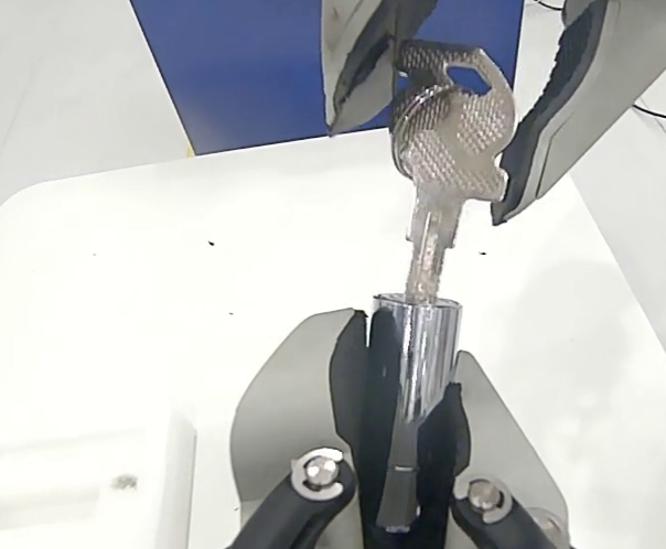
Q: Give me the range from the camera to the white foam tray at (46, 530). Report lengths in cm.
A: 33.1 centimeters.
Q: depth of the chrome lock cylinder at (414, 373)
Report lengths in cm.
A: 10.2 centimeters.
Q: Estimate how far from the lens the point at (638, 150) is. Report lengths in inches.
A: 57.4 inches.
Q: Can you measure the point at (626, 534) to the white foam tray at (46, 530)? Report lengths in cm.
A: 36.9 centimeters.
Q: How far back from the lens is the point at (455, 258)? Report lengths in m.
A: 0.475 meters.
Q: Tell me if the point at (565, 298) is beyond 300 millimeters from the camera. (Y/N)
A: Y.
